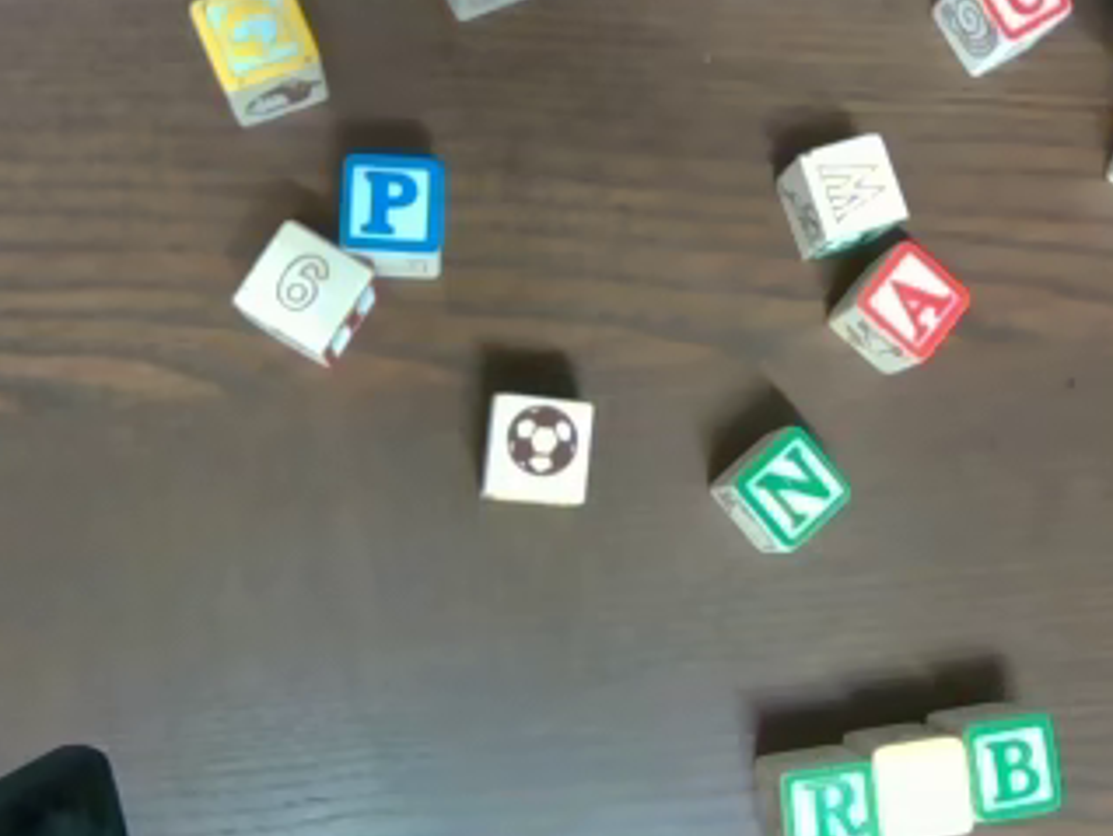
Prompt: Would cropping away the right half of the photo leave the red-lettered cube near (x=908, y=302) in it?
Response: No.

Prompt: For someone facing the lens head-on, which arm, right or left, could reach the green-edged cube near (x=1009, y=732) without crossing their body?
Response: Left.

